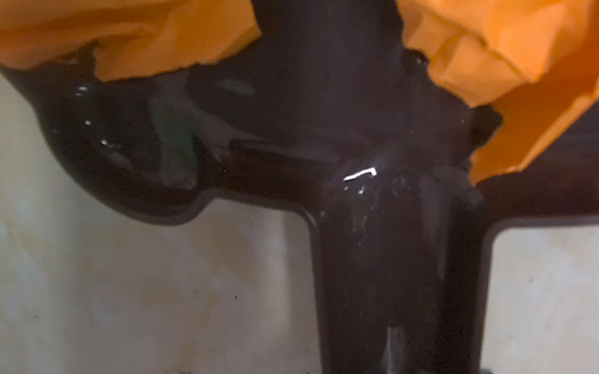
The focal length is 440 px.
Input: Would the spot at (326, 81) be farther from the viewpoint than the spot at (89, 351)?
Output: no
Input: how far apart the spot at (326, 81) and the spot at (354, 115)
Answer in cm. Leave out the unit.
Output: 0.7
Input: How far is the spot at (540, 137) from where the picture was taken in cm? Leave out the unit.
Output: 5.8
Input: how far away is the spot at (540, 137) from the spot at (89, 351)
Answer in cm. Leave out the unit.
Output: 13.9
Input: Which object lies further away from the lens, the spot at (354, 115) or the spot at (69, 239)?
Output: spot at (69, 239)
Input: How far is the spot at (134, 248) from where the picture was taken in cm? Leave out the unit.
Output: 12.6
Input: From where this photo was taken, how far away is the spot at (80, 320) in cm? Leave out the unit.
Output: 14.4
